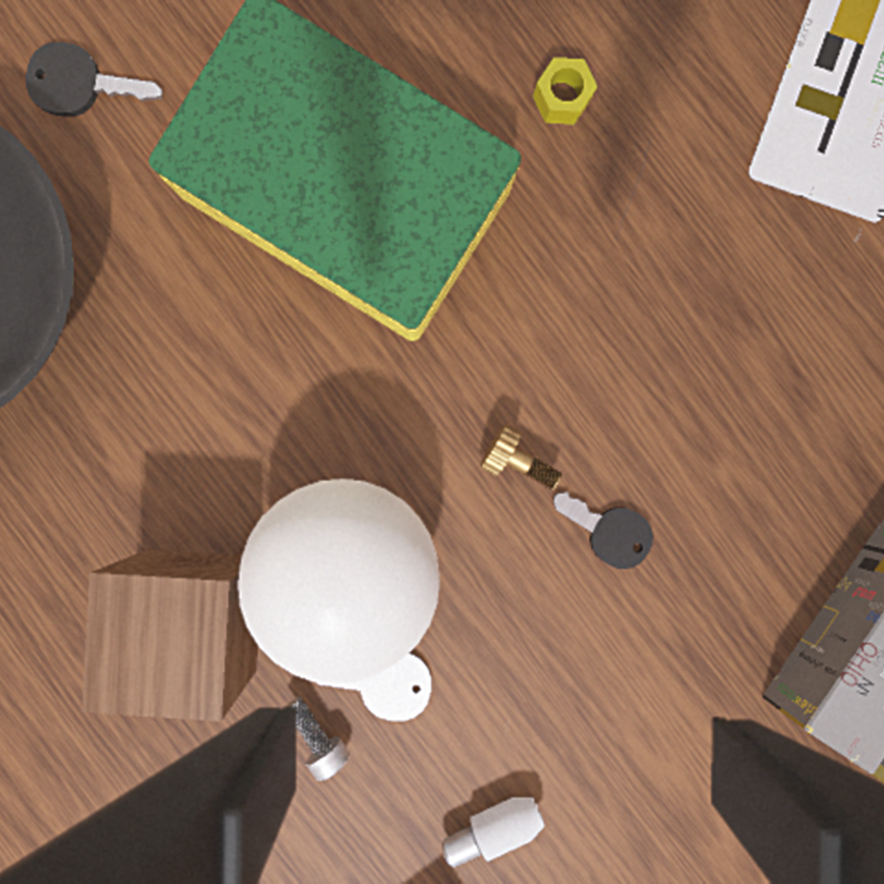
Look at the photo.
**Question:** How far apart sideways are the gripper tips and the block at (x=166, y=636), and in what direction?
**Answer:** 9.7 centimetres to the left, more or less.

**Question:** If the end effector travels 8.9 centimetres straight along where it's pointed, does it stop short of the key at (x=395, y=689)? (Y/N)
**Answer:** Y

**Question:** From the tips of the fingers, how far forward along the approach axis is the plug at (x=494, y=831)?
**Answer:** Approximately 13.7 centimetres.

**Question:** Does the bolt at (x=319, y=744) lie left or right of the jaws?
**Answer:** Should be left.

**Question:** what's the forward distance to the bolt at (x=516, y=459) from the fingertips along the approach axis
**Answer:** Approx. 13.7 centimetres.

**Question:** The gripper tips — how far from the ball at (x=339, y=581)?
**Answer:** That's about 9.2 centimetres.

